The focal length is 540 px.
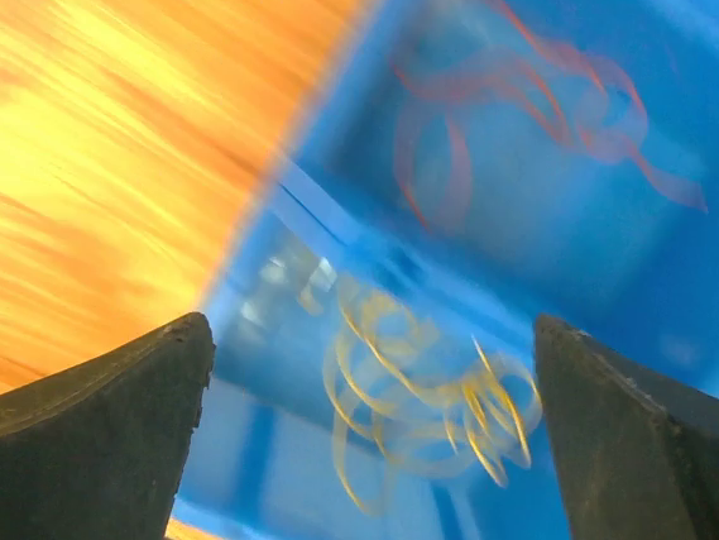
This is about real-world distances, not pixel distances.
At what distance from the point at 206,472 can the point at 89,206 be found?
0.543 feet

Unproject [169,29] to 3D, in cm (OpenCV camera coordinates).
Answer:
(-10.2, -13.0, 29.6)

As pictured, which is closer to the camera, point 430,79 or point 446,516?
point 430,79

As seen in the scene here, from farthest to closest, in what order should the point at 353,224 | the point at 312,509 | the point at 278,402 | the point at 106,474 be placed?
the point at 278,402
the point at 312,509
the point at 353,224
the point at 106,474

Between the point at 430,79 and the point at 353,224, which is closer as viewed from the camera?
the point at 353,224

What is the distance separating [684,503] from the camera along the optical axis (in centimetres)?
6.8

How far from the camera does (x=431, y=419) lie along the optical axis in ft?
1.21

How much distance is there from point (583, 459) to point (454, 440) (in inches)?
11.06

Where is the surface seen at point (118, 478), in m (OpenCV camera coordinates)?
(-0.044, 0.039, 0.103)

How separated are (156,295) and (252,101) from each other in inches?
5.15

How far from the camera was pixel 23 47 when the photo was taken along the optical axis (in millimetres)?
295

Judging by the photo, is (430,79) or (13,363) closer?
(430,79)

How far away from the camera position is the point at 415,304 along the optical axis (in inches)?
8.93

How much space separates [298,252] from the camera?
0.33m

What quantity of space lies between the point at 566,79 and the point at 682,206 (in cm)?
11.0

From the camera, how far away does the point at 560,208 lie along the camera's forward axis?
1.092 ft

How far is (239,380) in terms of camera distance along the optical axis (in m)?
0.35

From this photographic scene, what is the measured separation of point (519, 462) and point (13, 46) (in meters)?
0.39

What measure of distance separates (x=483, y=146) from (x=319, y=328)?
151mm

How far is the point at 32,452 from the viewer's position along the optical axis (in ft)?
0.26

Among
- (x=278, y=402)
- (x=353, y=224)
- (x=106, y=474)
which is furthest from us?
(x=278, y=402)

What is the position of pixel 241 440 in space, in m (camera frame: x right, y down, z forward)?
(-0.066, 0.096, 0.311)

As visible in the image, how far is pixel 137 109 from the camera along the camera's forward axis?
30.7cm
